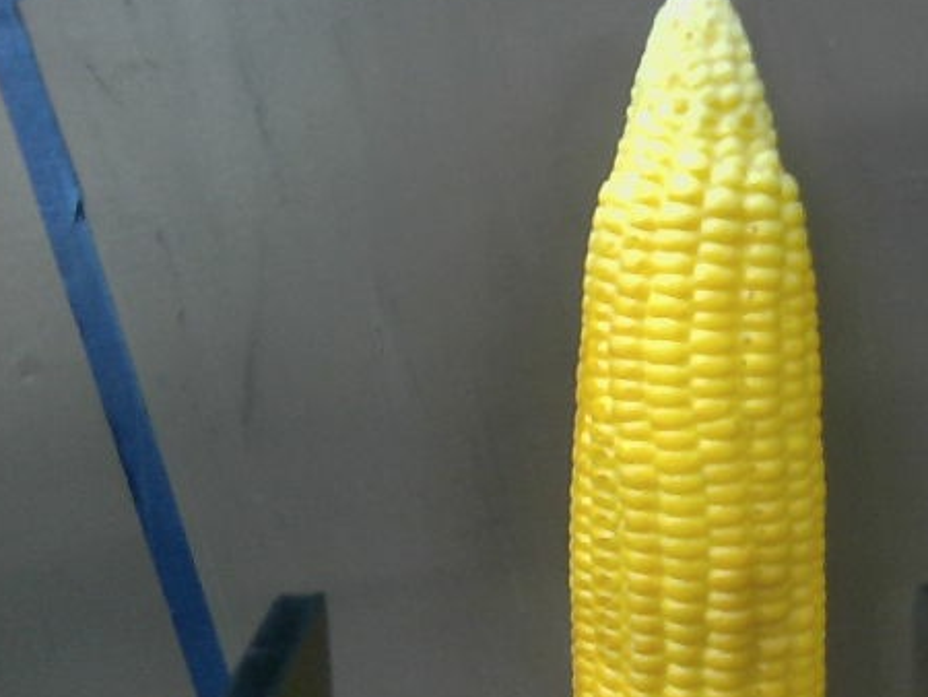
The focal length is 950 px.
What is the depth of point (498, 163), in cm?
19.8
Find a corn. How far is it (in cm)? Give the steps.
Location: (700, 477)
Endpoints: (578, 370), (819, 370)
Size in pixels = 819 - 578 = 241 px
Actual size ≈ 4.3 cm
Distance = focal length × actual size / size in pixels = 950 × 4.3 / 241 = 17.0 cm
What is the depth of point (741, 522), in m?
0.163
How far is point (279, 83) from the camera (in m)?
0.198
